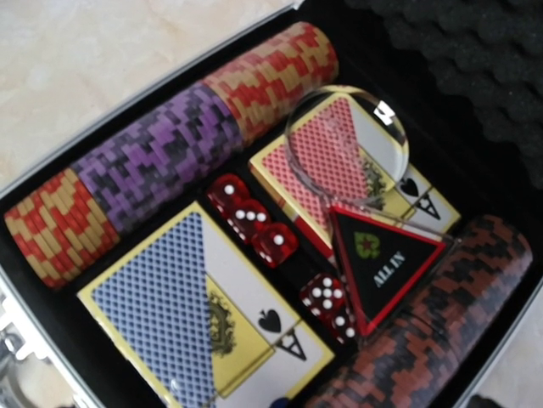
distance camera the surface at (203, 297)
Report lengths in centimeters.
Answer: 17.5 cm
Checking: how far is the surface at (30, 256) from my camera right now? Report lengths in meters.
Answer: 0.151 m
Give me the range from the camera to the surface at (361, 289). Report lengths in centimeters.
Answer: 18.3 cm
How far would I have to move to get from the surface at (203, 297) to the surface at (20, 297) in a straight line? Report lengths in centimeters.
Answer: 7.3 cm
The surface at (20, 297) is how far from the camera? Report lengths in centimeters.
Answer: 15.4 cm
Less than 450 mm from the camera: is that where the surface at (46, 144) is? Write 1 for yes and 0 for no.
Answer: 1
